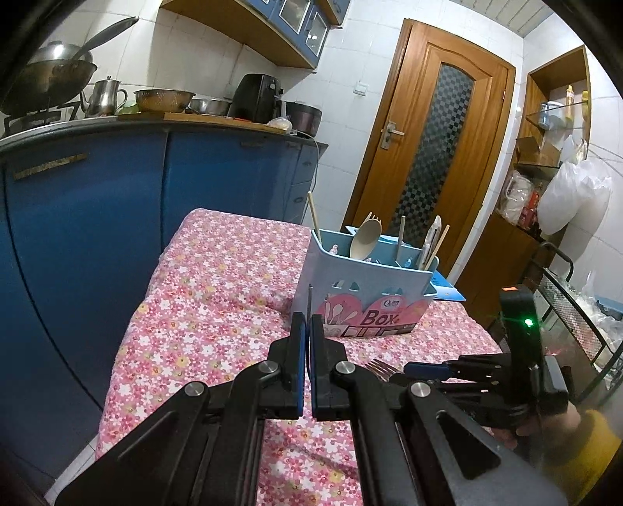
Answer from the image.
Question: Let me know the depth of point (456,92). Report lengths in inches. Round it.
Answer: around 40 in

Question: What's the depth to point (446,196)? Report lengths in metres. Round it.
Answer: around 1.34 m

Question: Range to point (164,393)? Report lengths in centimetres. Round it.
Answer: around 15 cm

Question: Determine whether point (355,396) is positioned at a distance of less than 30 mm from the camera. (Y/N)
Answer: N

